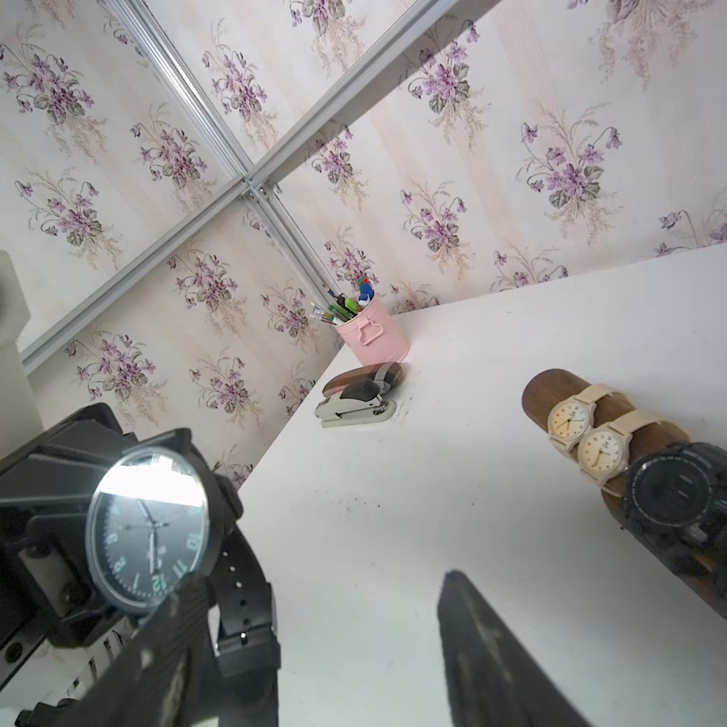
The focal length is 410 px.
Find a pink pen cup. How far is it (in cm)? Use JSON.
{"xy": [374, 337], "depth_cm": 68.6}
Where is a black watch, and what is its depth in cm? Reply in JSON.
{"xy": [685, 483], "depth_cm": 22.7}
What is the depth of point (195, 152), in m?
0.804
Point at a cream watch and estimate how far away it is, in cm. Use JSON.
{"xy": [572, 417], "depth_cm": 31.1}
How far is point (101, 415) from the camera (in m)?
0.195
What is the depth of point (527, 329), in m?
0.562
